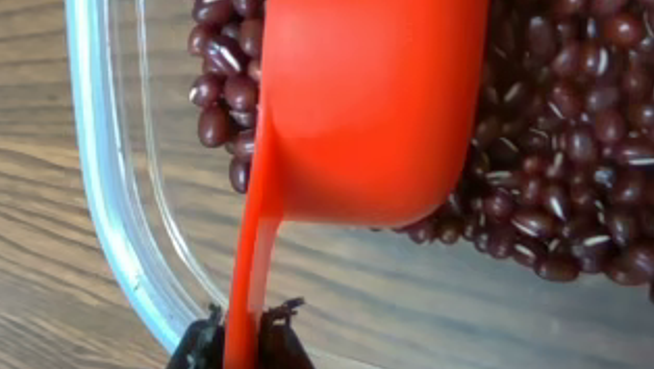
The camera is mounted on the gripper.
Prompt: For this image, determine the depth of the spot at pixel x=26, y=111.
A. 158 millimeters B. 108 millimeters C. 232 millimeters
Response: C

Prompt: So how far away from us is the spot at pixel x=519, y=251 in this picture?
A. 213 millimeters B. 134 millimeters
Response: B

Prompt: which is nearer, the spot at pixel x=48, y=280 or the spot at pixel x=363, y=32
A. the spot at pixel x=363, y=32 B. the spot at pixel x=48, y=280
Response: A

